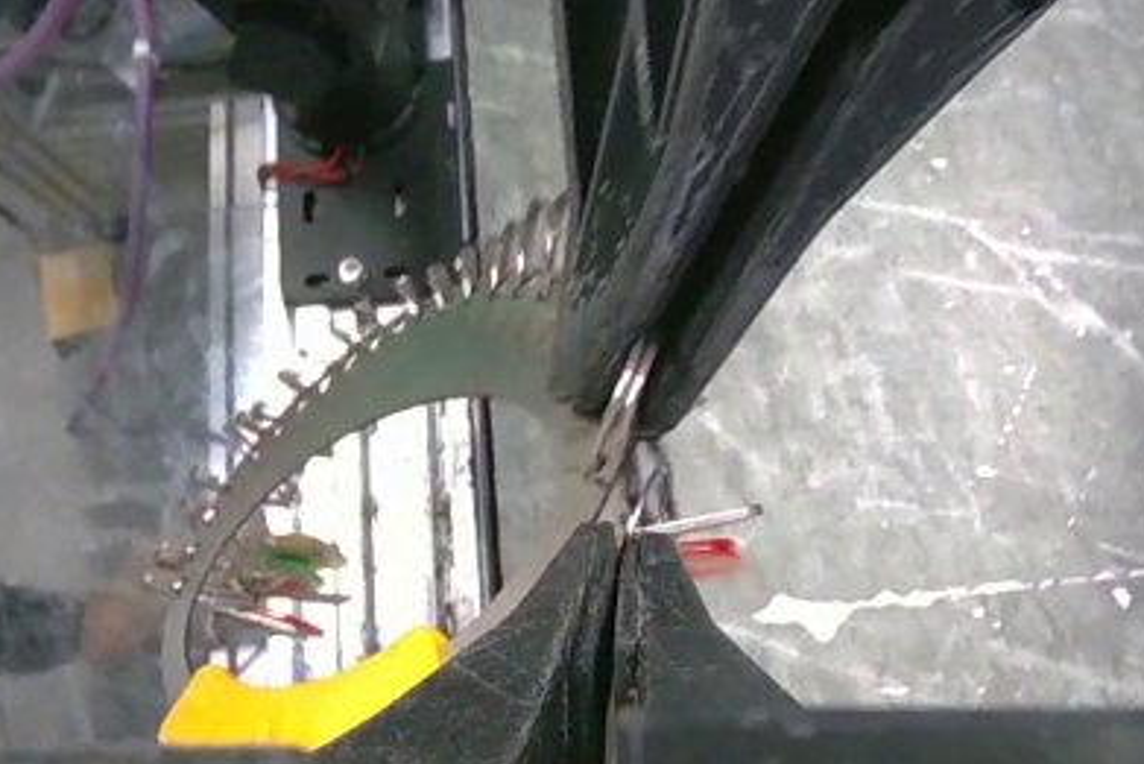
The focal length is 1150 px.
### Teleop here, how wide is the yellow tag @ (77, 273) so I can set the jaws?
3.4cm

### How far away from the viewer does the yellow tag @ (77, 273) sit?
51.9cm

